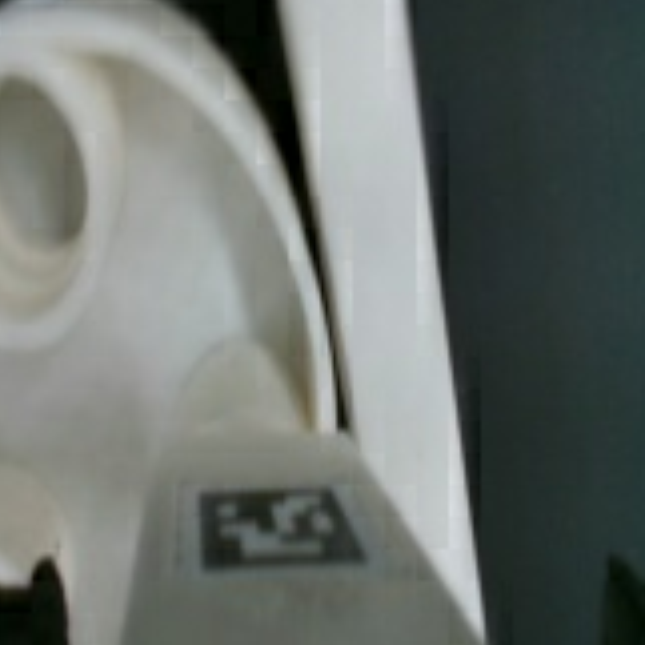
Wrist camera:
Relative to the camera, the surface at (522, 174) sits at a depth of 159 mm.
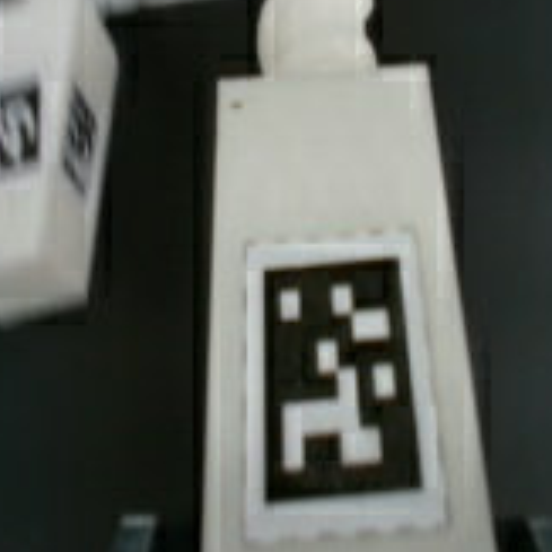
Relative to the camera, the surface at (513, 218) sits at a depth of 202 mm.
